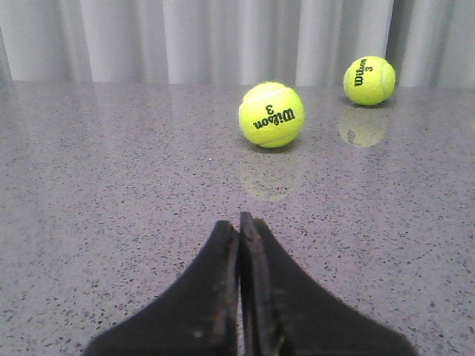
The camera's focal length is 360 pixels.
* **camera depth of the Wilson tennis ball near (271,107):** 35 centimetres
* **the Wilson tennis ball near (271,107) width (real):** 6 centimetres
